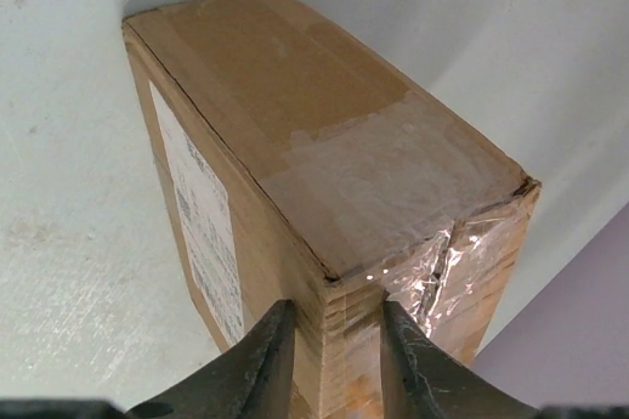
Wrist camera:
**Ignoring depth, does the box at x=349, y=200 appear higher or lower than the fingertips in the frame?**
Higher.

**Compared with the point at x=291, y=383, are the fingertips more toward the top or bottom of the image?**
Top.

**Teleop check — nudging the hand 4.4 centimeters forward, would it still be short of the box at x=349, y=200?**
No.

